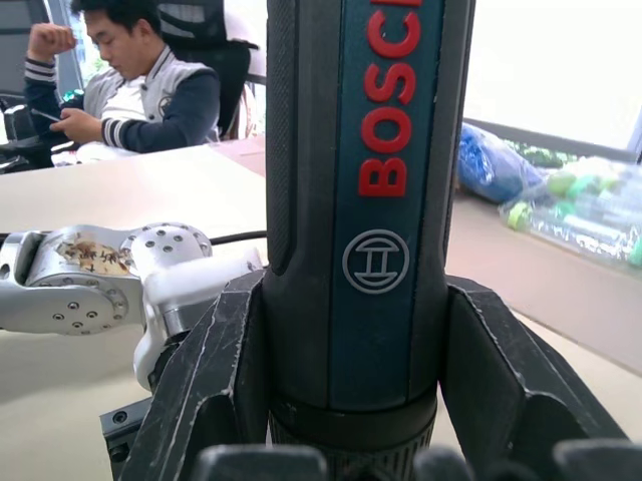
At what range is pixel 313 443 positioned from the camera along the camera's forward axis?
7.9 centimetres

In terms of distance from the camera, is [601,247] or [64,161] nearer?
[601,247]

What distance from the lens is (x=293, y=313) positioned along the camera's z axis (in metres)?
0.07

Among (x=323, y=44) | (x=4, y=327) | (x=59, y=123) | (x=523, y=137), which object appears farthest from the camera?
(x=59, y=123)

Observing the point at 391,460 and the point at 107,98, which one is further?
the point at 107,98

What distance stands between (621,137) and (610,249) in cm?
44.7

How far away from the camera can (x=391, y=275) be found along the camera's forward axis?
0.227ft

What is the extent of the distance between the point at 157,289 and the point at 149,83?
1294 millimetres

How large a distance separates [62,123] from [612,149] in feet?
4.45

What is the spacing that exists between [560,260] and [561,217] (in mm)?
65

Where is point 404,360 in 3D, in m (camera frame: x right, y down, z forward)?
(0.016, 0.024, 0.075)

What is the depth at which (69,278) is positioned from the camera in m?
0.22

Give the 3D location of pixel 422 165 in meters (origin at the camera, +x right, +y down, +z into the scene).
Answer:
(0.017, -0.012, 0.065)

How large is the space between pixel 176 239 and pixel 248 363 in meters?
0.20

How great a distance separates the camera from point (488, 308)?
7.2 centimetres

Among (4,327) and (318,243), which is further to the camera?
(4,327)

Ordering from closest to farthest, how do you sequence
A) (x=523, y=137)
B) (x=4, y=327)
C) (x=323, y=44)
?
(x=323, y=44) → (x=4, y=327) → (x=523, y=137)

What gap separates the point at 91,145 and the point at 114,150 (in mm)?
85

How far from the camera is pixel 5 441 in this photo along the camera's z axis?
0.21 metres

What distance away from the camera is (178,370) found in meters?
0.06

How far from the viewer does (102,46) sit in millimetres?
1200

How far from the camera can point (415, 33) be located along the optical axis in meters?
0.06

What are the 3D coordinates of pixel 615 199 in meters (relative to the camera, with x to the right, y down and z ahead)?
(0.362, -0.044, 0.482)
